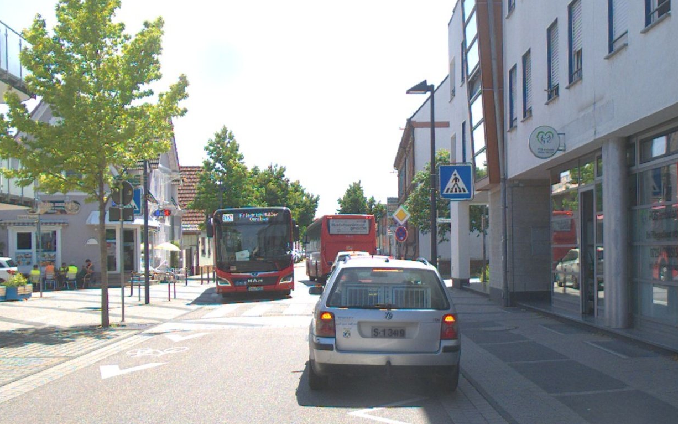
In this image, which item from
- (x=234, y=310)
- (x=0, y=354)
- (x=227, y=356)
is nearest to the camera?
(x=227, y=356)

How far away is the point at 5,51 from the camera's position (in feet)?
75.7

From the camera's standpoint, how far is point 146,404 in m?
9.29

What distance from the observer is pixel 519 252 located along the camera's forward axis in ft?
75.8

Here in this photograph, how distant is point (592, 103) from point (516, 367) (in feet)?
17.9

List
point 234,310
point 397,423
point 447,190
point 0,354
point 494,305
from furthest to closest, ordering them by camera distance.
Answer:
point 234,310 → point 494,305 → point 447,190 → point 0,354 → point 397,423

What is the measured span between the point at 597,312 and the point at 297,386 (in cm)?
825

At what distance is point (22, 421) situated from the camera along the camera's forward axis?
8734 millimetres

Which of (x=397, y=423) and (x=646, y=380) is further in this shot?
(x=646, y=380)

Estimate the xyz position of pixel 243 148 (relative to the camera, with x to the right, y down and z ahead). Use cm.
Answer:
(-632, -399, 6023)

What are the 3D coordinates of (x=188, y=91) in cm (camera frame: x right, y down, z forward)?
(-334, -254, 2019)

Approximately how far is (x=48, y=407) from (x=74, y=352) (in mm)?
5637

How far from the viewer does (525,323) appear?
57.7 ft

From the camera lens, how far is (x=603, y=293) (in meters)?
16.7

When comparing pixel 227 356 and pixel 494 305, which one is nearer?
pixel 227 356

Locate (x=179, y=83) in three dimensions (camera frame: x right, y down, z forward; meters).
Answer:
(-3.51, -2.70, 20.08)

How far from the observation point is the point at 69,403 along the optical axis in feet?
32.0

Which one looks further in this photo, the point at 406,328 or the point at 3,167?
the point at 3,167

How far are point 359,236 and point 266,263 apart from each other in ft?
36.9

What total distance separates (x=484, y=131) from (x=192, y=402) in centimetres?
1564

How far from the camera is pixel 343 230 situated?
4010cm

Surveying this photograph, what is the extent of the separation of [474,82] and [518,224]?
4909mm

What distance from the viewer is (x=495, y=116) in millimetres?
23476
